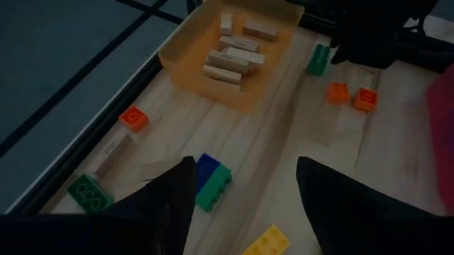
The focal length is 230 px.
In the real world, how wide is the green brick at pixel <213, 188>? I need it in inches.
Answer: approx. 1.0 inches
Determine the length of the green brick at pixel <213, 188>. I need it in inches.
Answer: approx. 2.4 inches
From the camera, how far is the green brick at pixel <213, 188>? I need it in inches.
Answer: approx. 12.2 inches
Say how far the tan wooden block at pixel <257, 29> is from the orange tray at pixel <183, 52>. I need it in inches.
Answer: approx. 6.6 inches
